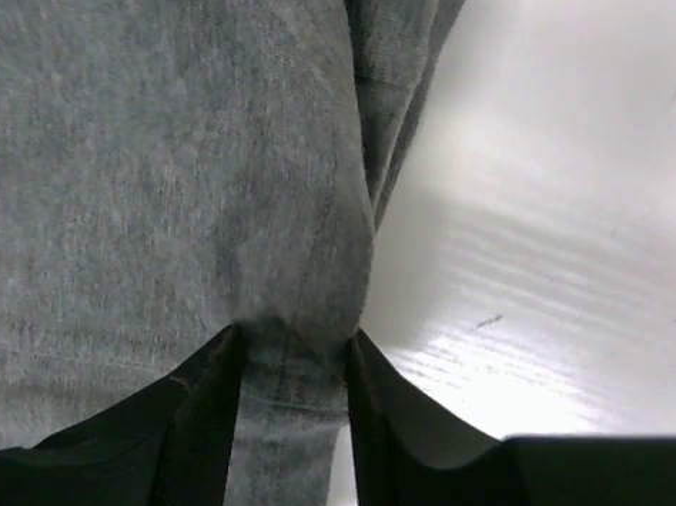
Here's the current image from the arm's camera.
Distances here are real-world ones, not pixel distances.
- Work out how far the spot at pixel (181, 502) is from the spot at pixel (12, 317).
- 0.106 m.
- Depth reading at the spot at pixel (91, 493)?
- 0.051 m.
- What is the depth value of the spot at pixel (672, 358)?
- 0.149 m.
- What depth does the camera see the spot at pixel (12, 317) at?
- 0.159 m.
- Based on this photo, what's the distance between the spot at pixel (672, 358) and the spot at pixel (91, 493)?
- 0.148 m.
- How do the spot at pixel (181, 502) and the spot at pixel (404, 338) compare, which is closer to the camera?
- The spot at pixel (181, 502).
- distance the spot at pixel (589, 77) and the spot at pixel (404, 338)
- 0.077 m.
